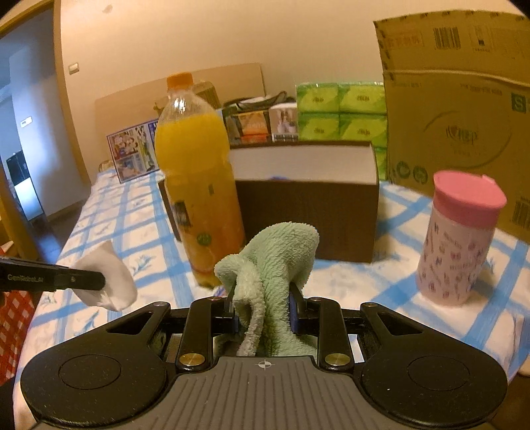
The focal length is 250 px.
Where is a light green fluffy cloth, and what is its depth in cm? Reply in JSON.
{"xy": [278, 261], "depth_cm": 13.0}
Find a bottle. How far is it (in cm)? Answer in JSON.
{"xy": [198, 185], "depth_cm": 25.8}
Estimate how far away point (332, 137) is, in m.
0.61
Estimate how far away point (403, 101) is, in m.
0.41
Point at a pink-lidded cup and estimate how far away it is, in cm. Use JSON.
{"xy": [460, 238], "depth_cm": 18.8}
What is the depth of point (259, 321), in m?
0.11
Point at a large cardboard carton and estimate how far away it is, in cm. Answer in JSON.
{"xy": [460, 115], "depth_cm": 30.5}
